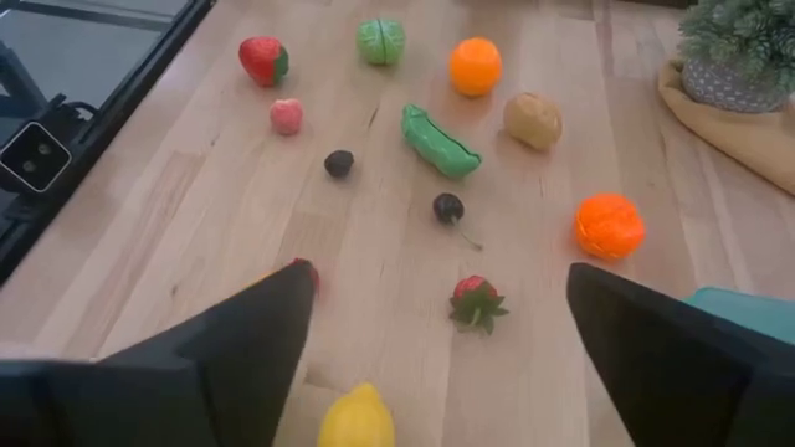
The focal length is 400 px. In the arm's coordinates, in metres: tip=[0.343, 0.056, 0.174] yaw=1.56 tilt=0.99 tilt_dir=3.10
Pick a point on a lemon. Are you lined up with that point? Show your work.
Lemon: pixel (358, 417)
Where the gripper would land if lowered straight down: (400, 415)
Offset right in the image ≈ -0.025 m
Offset up in the image ≈ -0.007 m
Image right, in the arm's axes = (cos(yaw), sin(yaw)) = (cos(1.56), sin(1.56)) = (0.011, 1.000)
Image up, in the arm's axes = (-sin(yaw), cos(yaw)) = (-1.000, 0.011)
Move = offset right × image right + offset up × image up = -0.025 × (0.011, 1.000) + (-0.007) × (-1.000, 0.011) = (0.007, -0.025) m
New position = tip + move = (0.343, 0.056) + (0.007, -0.025) = (0.350, 0.031) m
Length of the move = √(0.007² + (-0.025)²) = 0.026 m
Lined up (within 0.02 m)? 0.026 ≥ 0.02, so no
